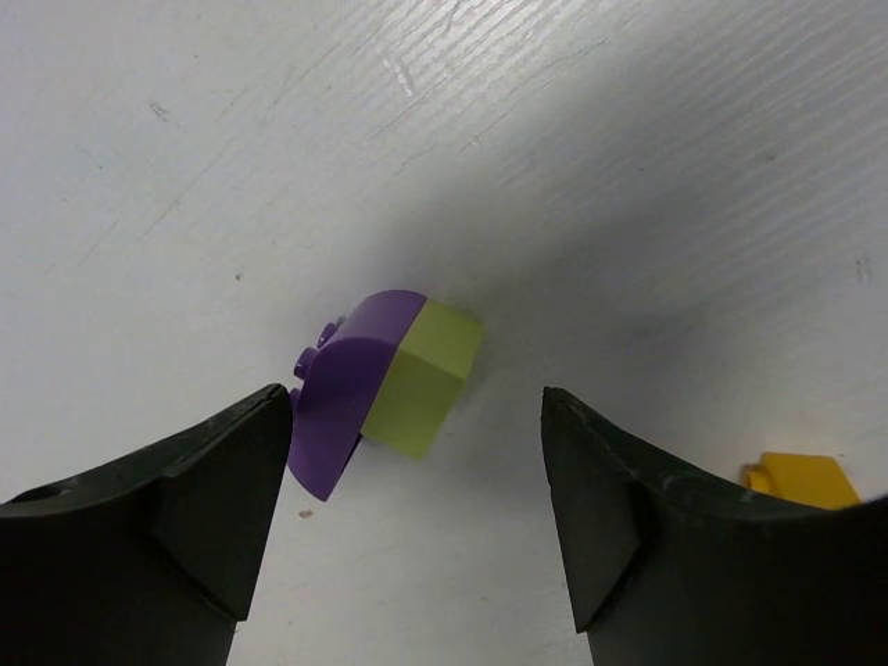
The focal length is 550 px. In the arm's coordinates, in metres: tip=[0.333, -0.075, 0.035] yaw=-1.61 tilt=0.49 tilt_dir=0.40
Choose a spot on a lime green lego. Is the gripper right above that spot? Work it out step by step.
Lime green lego: pixel (430, 368)
Where the gripper would land: (414, 399)
Error right in the picture ~ 0.006 m
Error up in the picture ~ 0.013 m
Picture right, in the arm's axes = (cos(yaw), sin(yaw)) = (cos(-1.61), sin(-1.61)) = (-0.039, -0.999)
Picture up, in the arm's axes = (-sin(yaw), cos(yaw)) = (0.999, -0.039)
Move = error right * picture right + error up * picture up = 0.006 * (-0.039, -0.999) + 0.013 * (0.999, -0.039) = (0.013, -0.007) m
Goal = tip + move = (0.333, -0.075) + (0.013, -0.007) = (0.346, -0.082) m
Distance to move = sqrt(0.013**2 + (-0.007)**2) = 0.015 m
Lined up (within 0.02 m)? 0.015 < 0.02, so yes
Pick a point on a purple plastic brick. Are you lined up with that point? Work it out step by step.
Purple plastic brick: pixel (343, 373)
Where the gripper would land: (414, 399)
Error right in the picture ~ -0.017 m
Error up in the picture ~ 0.009 m
Picture right, in the arm's axes = (cos(yaw), sin(yaw)) = (cos(-1.61), sin(-1.61)) = (-0.039, -0.999)
Picture up, in the arm's axes = (-sin(yaw), cos(yaw)) = (0.999, -0.039)
Move = error right * picture right + error up * picture up = -0.017 * (-0.039, -0.999) + 0.009 * (0.999, -0.039) = (0.010, 0.017) m
Goal = tip + move = (0.333, -0.075) + (0.010, 0.017) = (0.343, -0.058) m
Distance to move = sqrt(0.010**2 + 0.017**2) = 0.01972 m
Lined up (within 0.02 m)? 0.01972 < 0.02, so yes
